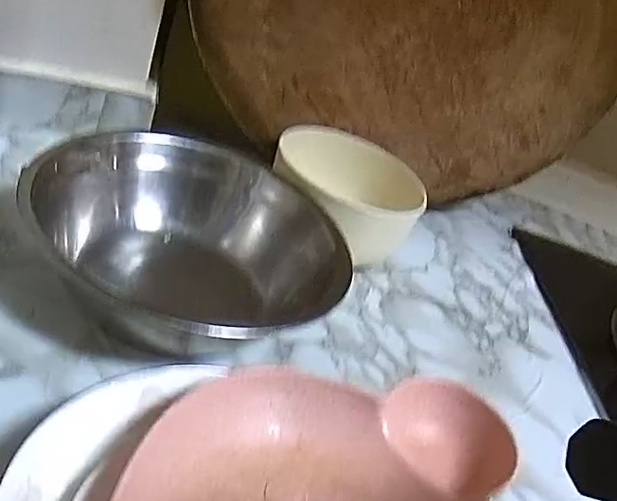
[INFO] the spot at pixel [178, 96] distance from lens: 56.2 centimetres
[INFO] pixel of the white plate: [28, 493]
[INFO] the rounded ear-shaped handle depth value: 33.9 centimetres
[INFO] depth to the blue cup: Blue cup not found
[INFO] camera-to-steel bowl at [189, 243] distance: 46.8 centimetres
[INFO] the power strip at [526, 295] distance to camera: Not in frame
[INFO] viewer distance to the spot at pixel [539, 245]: 68.4 centimetres
